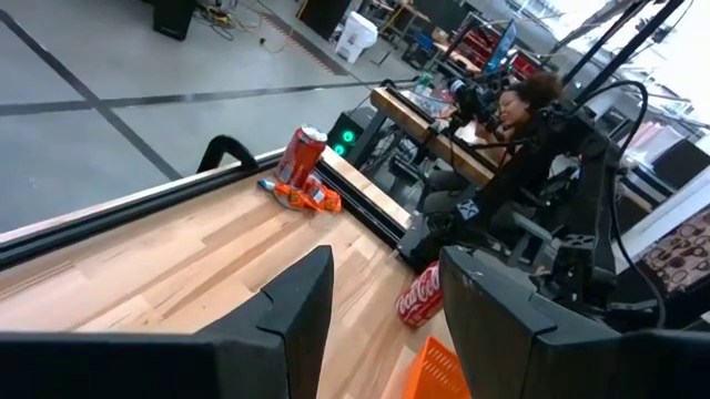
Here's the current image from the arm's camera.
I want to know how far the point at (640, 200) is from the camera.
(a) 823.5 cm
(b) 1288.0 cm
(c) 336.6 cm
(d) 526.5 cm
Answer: c
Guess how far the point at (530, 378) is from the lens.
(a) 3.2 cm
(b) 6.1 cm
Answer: b
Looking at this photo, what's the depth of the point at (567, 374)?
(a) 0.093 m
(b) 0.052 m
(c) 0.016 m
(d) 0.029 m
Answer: b
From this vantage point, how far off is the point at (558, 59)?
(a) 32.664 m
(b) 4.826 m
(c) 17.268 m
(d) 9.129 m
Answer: b
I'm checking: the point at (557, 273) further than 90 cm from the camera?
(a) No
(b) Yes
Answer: a
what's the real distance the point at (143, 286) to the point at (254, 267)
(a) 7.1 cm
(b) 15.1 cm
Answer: b
